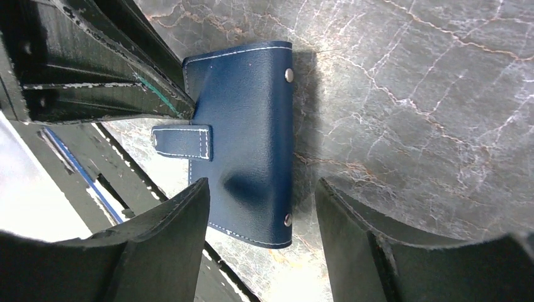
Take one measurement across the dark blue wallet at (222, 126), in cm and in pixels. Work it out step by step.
Physical span ≈ 10.3 cm
Opposite edges: (222, 50), (222, 231)
Span in pixels = 231 - 50 = 181 px
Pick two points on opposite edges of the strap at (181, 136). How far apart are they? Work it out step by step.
Physical span ≈ 2.2 cm
Opposite edges: (181, 158), (182, 124)
Span in pixels = sqrt((182 - 181)^2 + (158 - 124)^2) = 34 px
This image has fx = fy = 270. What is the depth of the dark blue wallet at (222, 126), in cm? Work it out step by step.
Distance = focal length * physical span / span in pixels = 270 * 10.3 / 181 = 15.4 cm
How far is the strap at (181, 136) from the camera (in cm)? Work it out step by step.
Distance = focal length * physical span / span in pixels = 270 * 2.2 / 34 = 17.5 cm
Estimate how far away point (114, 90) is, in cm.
14.3
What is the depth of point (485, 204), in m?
0.117
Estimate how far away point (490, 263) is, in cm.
3.8
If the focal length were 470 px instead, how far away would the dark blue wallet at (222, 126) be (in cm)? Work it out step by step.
Distance = focal length * physical span / span in pixels = 470 * 10.3 / 181 = 26.7 cm
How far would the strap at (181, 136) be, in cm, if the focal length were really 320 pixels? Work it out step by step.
Distance = focal length * physical span / span in pixels = 320 * 2.2 / 34 = 20.7 cm
